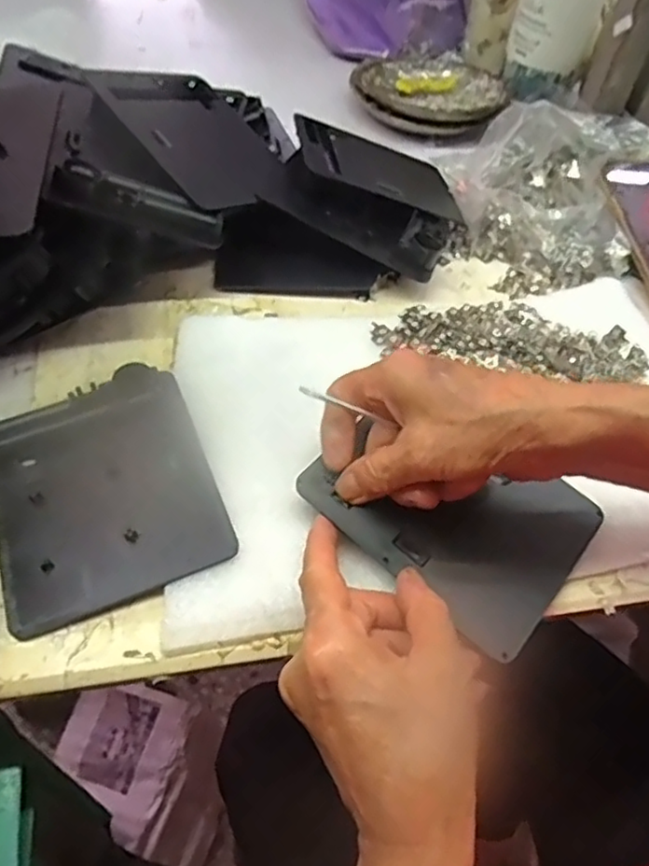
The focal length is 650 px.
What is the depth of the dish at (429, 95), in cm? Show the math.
Edges: (361, 101), (507, 90)
Physical size ≈ 14.1 cm
Apparent size = sqrt((507 - 361)^2 + (101 - 90)^2) = 146 px
Depth = focal length * physical size / apparent size = 650 * 14.1 / 146 = 62.8 cm
